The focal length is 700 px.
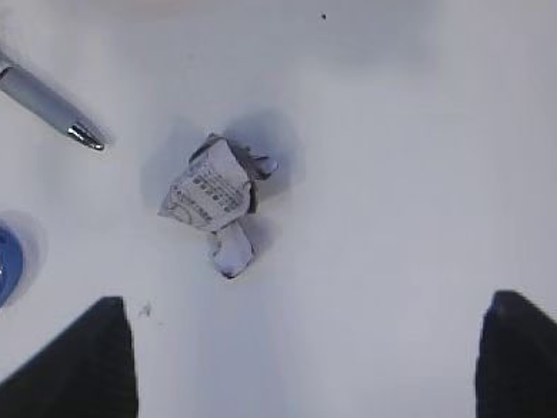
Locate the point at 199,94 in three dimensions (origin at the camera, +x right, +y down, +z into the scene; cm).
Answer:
(-3.7, -5.3, 32.6)

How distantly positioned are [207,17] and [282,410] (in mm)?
190

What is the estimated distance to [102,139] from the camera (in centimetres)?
33.5

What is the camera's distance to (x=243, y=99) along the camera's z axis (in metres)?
0.324

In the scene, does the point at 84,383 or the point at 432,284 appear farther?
the point at 432,284

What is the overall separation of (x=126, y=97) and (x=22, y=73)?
49 millimetres

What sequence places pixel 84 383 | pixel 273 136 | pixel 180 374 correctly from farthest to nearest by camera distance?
pixel 180 374 → pixel 273 136 → pixel 84 383

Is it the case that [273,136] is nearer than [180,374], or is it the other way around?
[273,136]

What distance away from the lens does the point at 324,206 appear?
328 millimetres

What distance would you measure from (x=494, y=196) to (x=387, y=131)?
0.057 meters

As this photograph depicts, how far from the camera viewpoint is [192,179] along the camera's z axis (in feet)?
1.009

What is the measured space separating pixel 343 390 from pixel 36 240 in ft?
0.540

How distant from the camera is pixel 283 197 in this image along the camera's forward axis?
1.081 feet

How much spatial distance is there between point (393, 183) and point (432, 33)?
7.0cm

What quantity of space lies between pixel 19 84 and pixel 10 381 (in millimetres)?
260

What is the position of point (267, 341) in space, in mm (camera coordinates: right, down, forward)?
(-5, 64, 342)

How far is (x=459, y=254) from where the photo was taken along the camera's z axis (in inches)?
12.75

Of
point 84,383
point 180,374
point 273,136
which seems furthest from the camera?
point 180,374

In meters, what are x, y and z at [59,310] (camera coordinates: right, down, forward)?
(-0.106, 0.049, 0.352)

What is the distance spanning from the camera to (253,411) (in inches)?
13.73

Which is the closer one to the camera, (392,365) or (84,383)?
(84,383)

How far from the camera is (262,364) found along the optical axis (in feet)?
1.130

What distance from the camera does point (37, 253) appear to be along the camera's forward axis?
0.348 metres
